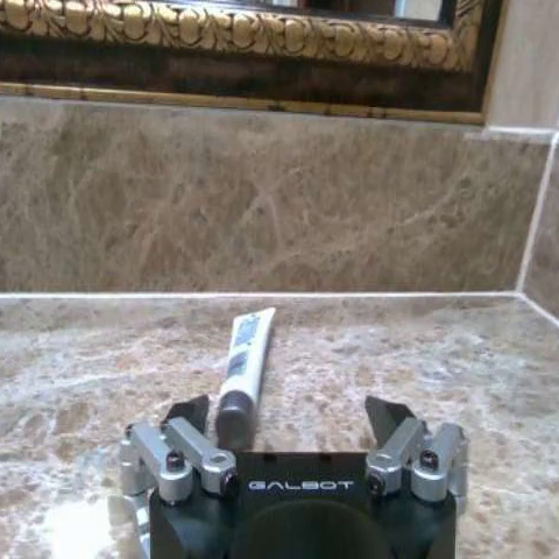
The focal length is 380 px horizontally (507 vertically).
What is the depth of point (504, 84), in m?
0.343
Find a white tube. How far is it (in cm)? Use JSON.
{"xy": [238, 396], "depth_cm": 21.1}
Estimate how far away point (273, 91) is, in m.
0.310
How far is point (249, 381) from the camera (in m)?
0.222
